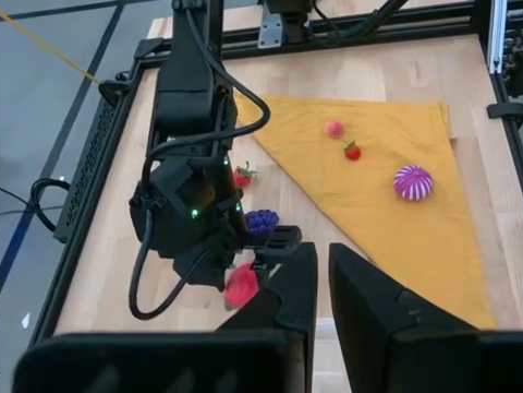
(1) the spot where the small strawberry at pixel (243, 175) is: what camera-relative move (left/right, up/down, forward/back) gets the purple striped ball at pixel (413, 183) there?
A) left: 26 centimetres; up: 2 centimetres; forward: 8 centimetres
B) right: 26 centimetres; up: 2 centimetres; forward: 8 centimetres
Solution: A
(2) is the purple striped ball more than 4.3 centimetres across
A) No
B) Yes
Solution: B
